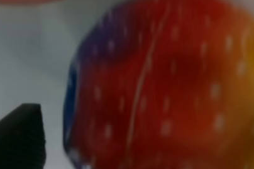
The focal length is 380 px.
- gap fingertips the rainbow ball near (181, 91): 4.1 cm
